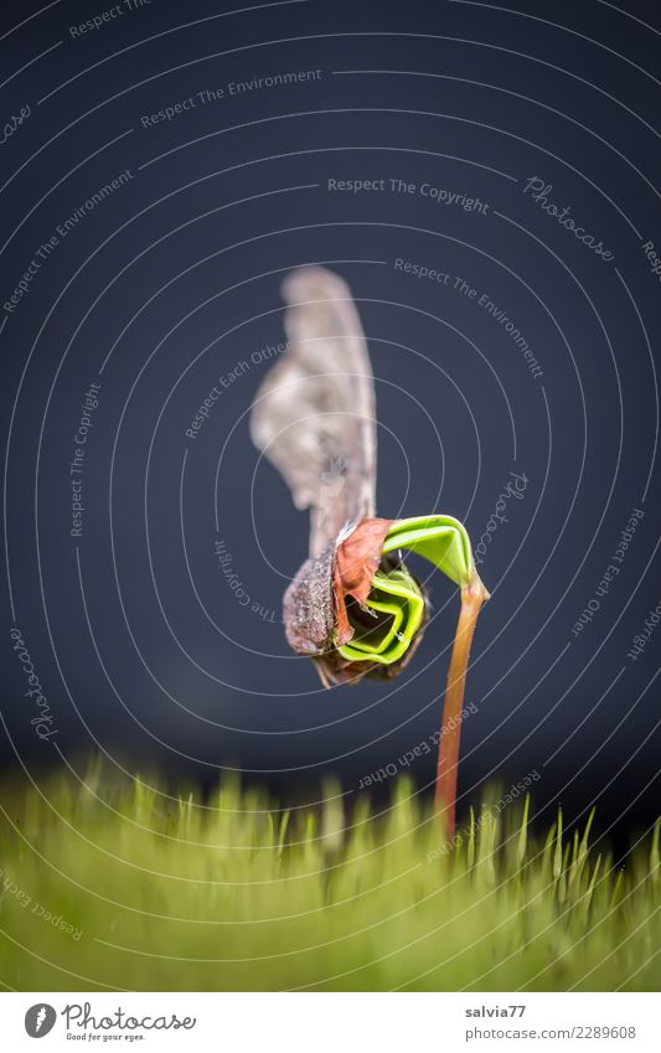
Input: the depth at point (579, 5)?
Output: 0.174 m.
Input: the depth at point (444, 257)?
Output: 0.181 m.
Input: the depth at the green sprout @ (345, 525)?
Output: 0.144 m.
